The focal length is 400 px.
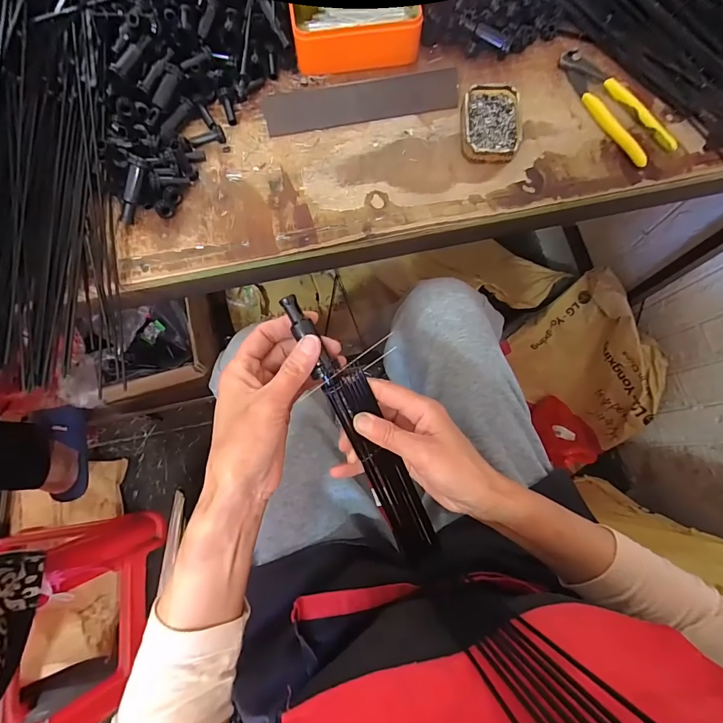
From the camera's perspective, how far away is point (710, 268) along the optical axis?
0.70 meters

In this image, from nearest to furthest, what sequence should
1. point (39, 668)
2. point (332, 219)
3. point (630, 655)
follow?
point (630, 655) → point (332, 219) → point (39, 668)

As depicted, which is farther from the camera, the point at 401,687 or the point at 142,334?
the point at 142,334

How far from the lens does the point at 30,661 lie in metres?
0.91

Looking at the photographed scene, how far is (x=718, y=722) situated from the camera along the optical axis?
17.2 cm

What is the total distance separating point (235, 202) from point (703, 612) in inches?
22.19

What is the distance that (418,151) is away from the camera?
0.45m

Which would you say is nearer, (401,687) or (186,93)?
(401,687)

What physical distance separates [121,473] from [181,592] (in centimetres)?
91.2

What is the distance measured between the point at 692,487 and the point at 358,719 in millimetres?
910

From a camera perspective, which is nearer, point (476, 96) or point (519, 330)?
point (476, 96)

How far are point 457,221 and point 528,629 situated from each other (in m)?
0.36

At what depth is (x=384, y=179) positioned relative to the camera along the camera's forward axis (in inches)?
17.29

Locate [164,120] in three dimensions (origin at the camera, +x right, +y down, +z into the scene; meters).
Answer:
(-0.212, -0.258, 0.427)

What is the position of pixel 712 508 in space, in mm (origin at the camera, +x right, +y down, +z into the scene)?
(694, 290, 786)

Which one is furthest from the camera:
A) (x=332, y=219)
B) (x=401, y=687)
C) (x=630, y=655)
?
(x=332, y=219)

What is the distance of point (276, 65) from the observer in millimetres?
461

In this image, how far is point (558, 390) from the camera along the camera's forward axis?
1005mm

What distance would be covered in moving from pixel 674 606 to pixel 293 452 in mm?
360

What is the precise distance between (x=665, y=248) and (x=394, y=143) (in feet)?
2.10

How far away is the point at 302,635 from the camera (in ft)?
1.28

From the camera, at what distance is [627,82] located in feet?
1.47

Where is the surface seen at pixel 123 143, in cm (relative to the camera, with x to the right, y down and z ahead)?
(-24.6, -22.6, 41.2)
